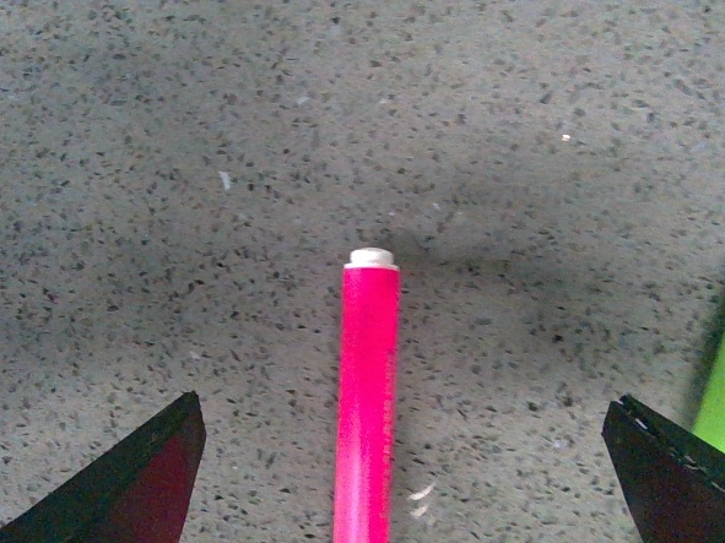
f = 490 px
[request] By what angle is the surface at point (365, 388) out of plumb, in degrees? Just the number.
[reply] 85
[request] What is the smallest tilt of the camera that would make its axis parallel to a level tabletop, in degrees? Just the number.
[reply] 83
